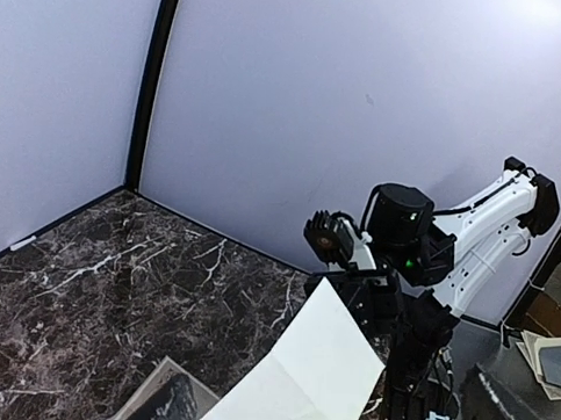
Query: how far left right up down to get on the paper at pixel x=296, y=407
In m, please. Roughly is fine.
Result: left 0.02, then down 0.19
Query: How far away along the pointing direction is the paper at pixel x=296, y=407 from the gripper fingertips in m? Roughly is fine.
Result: 0.12
